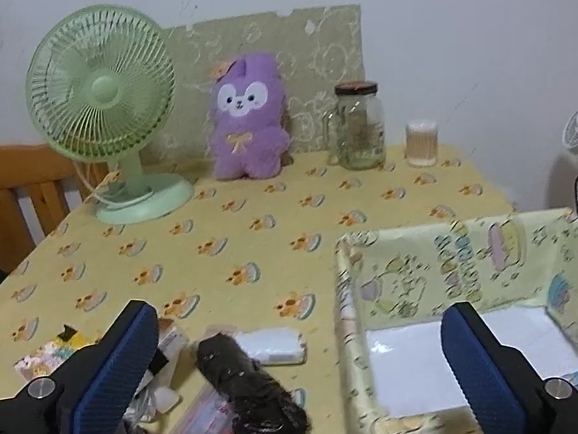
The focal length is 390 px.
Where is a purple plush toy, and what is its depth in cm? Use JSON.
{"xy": [250, 142], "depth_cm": 65.0}
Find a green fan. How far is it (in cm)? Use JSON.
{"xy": [102, 72], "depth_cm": 44.1}
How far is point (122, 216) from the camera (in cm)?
57.5
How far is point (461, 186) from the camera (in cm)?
55.8
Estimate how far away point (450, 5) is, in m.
0.65
